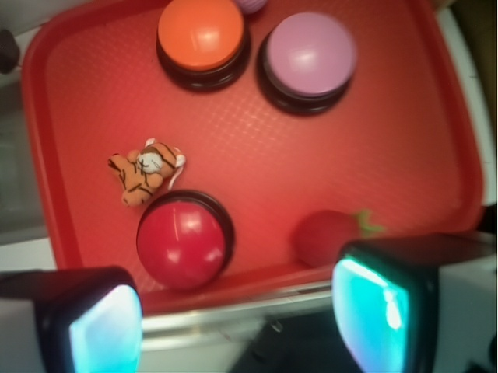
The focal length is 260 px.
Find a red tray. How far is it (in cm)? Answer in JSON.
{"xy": [391, 151], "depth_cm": 22.5}
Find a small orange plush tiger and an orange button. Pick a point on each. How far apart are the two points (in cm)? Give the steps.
Small orange plush tiger: pixel (142, 171), depth ≈ 20.5 cm
Orange button: pixel (199, 31), depth ≈ 19.4 cm
Difference across the image ≈ 11.8 cm
Depth difference = 20.5 − 19.4 = 1.1 cm
Distance = √(difference across the image² + depth difference²) = √(11.8² + 1.1²) = 11.9 cm
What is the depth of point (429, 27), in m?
0.219
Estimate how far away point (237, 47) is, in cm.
20.0
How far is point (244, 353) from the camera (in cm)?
20.3
